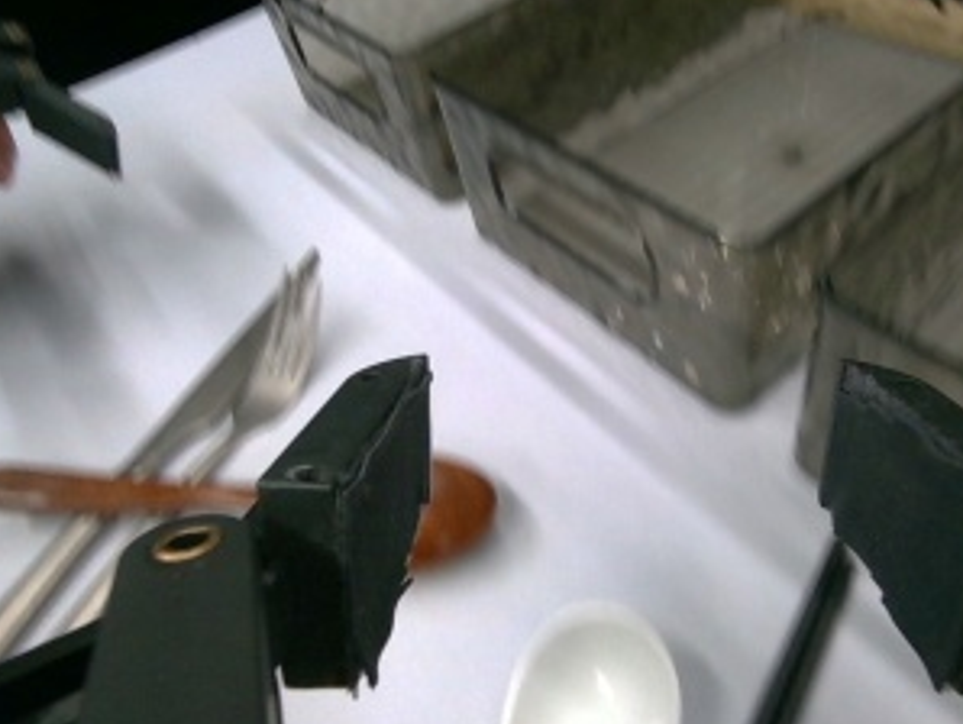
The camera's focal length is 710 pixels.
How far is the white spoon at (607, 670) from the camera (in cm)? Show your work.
Real size ≈ 3.9 cm
Endpoints: (515, 670), (673, 670)
Size in the image = 673 - 515 = 158 px
Distance from the camera = focal length × real size / size in the image = 710 × 3.9 / 158 = 17.5 cm
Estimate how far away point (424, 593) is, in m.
0.209
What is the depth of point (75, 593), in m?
0.225
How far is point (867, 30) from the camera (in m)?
0.377
